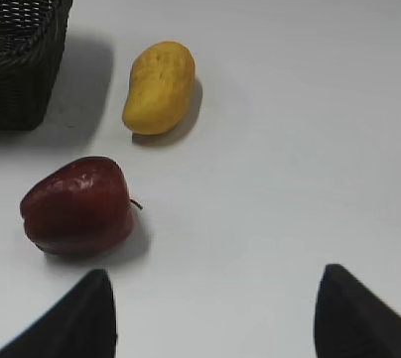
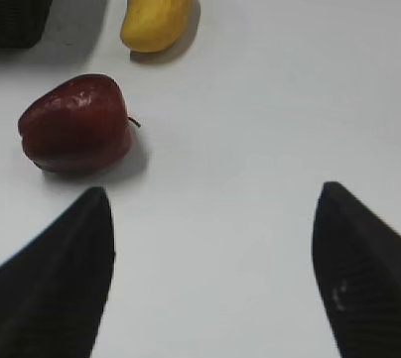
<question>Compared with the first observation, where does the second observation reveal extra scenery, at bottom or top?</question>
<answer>Bottom</answer>
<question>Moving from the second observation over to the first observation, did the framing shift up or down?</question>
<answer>Up</answer>
